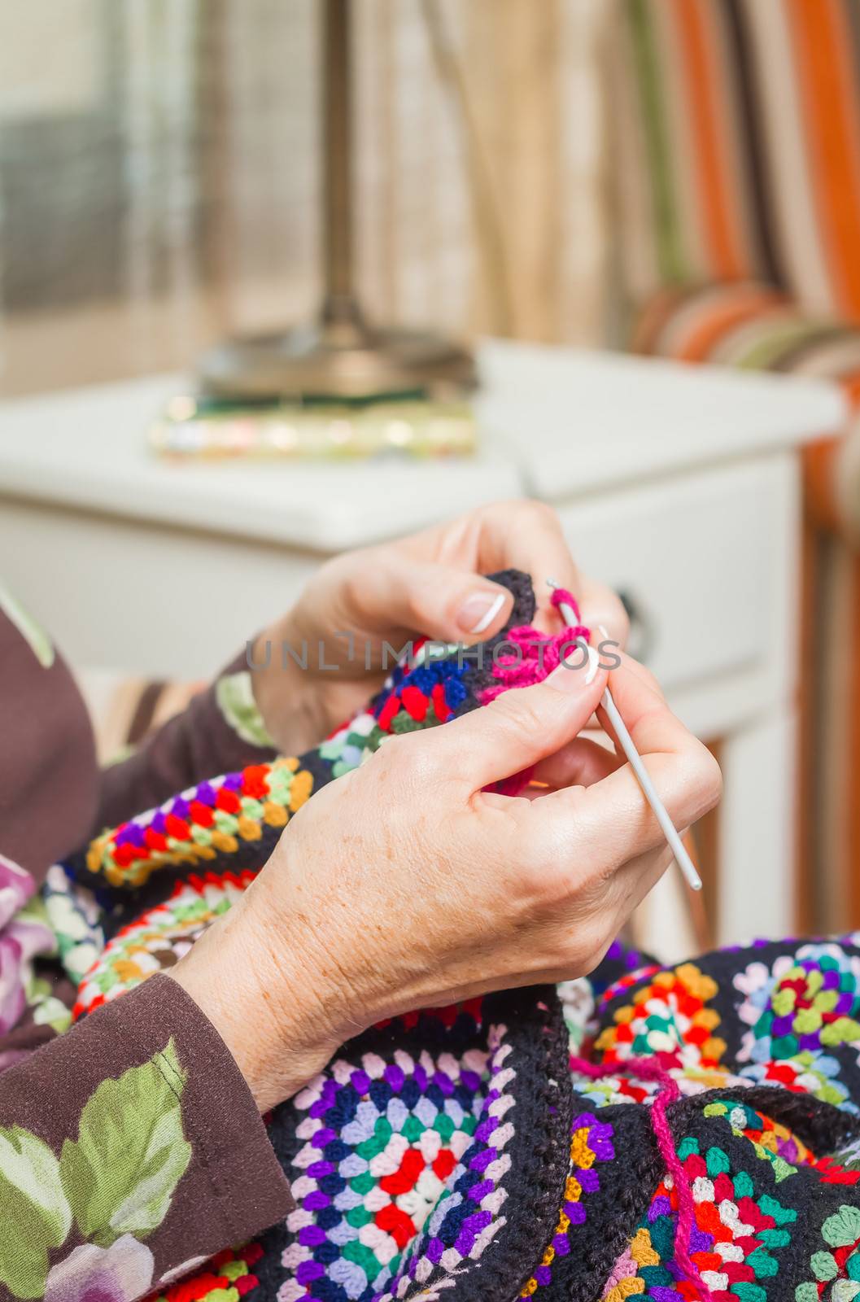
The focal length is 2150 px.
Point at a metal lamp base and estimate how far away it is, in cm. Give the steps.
Position in the image: (337, 364)
Edges: (202, 368), (473, 360)
Span in the image = sqrt((473 - 202)**2 + (368 - 360)**2) = 271 px
Physical span ~ 16.8 cm
Distance from the camera = focal length * physical span / span in the image = 2150 * 16.8 / 271 = 133.3 cm
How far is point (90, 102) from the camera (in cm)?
160.4
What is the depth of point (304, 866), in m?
0.70
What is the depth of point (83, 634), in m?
1.30
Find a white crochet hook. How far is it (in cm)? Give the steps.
Position in the image: (638, 763)
Edges: (549, 578), (697, 889)
Span in the image = sqrt((697 - 549)**2 + (889 - 578)**2) = 344 px
Physical span ~ 10.6 cm
Distance from the camera = focal length * physical span / span in the image = 2150 * 10.6 / 344 = 66.2 cm
